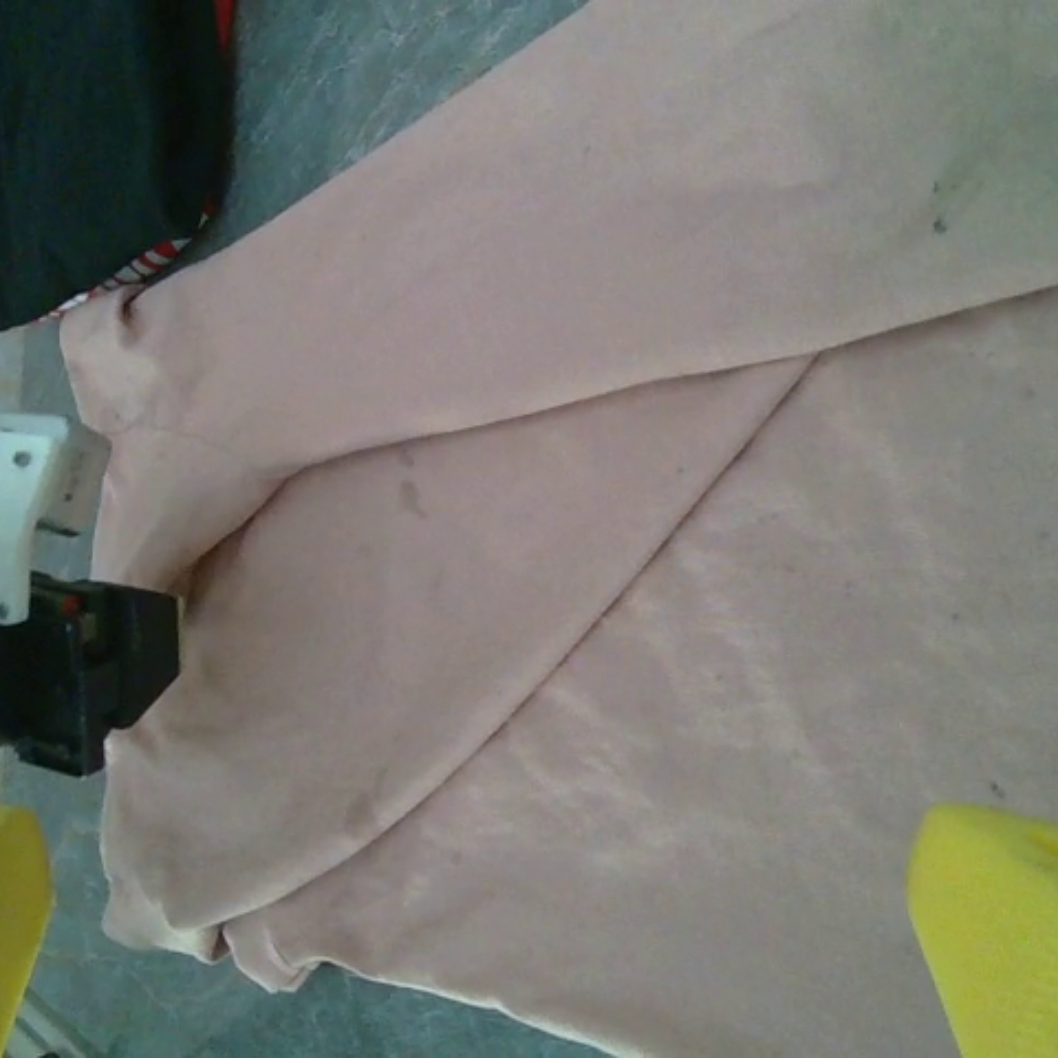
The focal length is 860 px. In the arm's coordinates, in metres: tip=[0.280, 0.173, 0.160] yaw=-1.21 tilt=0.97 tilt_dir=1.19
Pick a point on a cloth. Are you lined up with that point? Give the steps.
Cloth: pixel (589, 486)
Going straight down, the gripper lands at: (947, 741)
Error right in the image ≈ -0.097 m
Error up in the image ≈ 0.070 m
Image right, in the arm's axes = (cos(yaw), sin(yaw)) = (cos(-1.21), sin(-1.21)) = (0.353, -0.936)
Image up, in the arm's axes = (-sin(yaw), cos(yaw)) = (0.936, 0.353)
Move = error right × image right + error up × image up = -0.097 × (0.353, -0.936) + 0.070 × (0.936, 0.353) = (0.031, 0.116) m
Target = tip + move = (0.280, 0.173) + (0.031, 0.116) = (0.311, 0.289) m
Distance to move = √(0.031² + 0.116²) = 0.120 m
Lined up (within 0.02 m)? 0.120 ≥ 0.02, so no
